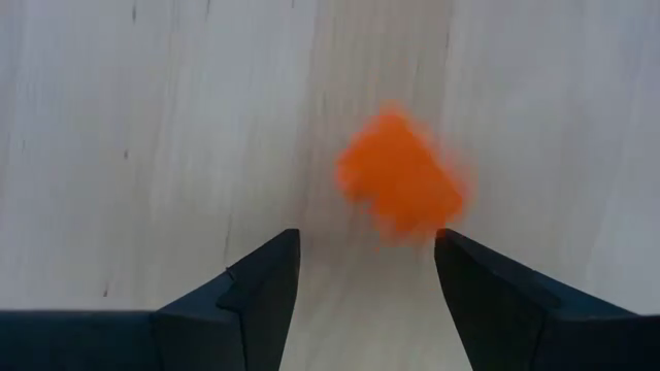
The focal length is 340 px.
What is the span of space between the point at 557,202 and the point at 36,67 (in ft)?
0.60

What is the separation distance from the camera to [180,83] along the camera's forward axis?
0.362ft

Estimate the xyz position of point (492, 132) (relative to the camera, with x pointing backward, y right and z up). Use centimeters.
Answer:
(-11.8, 5.7, 2.0)

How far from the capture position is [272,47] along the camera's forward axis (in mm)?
112

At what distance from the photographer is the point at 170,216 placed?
11.1cm

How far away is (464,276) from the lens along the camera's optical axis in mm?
78

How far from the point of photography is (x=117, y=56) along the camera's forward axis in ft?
0.36

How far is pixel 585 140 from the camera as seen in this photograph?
0.12m

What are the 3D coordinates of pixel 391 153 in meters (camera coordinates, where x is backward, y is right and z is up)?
(-0.115, 0.020, 0.012)

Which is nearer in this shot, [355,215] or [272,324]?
[272,324]

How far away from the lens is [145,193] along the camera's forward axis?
110mm

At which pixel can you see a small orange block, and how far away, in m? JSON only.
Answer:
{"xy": [400, 186], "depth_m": 0.115}

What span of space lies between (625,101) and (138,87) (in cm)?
17.2

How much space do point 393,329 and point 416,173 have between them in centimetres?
5.5

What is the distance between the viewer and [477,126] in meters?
0.12

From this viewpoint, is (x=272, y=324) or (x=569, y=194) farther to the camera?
(x=569, y=194)

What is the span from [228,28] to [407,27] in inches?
2.41
